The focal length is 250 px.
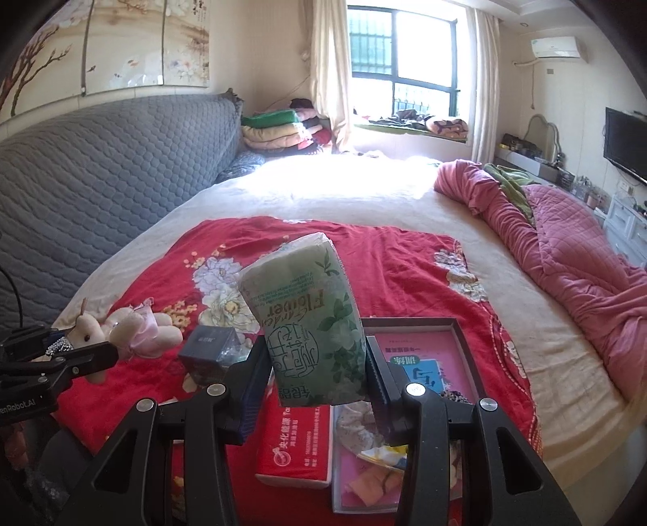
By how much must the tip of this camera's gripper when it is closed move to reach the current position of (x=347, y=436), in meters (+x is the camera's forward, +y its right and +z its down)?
(0.140, 0.035, 0.166)

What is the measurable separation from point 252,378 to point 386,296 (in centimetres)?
44.5

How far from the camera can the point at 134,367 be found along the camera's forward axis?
0.35 meters

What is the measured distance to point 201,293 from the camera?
1.722 ft

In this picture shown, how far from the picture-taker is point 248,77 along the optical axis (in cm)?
198.1

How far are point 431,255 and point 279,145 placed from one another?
159.7 cm

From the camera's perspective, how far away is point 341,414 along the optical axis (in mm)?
286

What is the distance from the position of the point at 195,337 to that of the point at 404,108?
12.339 ft

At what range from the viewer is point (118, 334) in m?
0.13

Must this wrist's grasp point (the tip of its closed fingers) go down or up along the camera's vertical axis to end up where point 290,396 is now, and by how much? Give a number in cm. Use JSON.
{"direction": "down", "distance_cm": 1.8}

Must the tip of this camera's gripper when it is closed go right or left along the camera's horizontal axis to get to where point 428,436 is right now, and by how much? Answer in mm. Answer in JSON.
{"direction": "right", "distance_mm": 29}

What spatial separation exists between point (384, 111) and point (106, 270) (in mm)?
3609

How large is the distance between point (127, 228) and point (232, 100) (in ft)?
4.72

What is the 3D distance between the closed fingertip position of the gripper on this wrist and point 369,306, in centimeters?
37.0

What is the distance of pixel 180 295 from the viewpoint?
1.681 feet

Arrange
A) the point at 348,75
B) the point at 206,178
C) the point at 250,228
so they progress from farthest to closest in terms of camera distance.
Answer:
the point at 348,75 > the point at 206,178 > the point at 250,228

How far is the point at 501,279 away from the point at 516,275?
85 mm

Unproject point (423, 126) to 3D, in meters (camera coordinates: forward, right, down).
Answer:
(2.456, 1.280, -1.839)

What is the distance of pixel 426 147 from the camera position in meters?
2.48

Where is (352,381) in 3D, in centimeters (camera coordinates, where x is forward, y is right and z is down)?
(10.0, 1.4, 4.5)

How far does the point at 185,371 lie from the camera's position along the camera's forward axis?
0.36 metres

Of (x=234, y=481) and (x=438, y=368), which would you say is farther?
(x=438, y=368)

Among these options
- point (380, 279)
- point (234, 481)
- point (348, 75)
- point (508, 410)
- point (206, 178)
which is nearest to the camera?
point (234, 481)

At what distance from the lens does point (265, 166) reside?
1509 mm

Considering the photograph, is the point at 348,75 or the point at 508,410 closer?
the point at 508,410

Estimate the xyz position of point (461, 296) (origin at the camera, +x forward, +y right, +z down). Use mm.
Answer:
(462, 298, 40)

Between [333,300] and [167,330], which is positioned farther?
[167,330]
